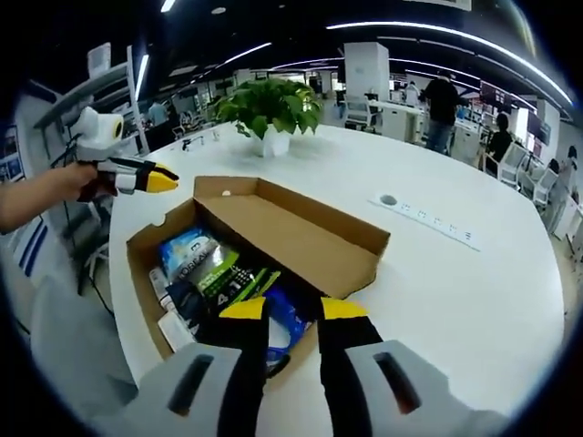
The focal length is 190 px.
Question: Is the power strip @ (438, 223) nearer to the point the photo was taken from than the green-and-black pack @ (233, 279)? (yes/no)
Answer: No.

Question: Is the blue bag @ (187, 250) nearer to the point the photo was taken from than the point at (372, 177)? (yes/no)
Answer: Yes.

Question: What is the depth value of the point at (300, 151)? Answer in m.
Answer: Maybe 0.703 meters.

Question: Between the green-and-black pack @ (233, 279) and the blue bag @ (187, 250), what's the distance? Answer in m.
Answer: Just about 0.131 meters.

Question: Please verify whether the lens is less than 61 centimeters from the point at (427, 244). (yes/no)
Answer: Yes.

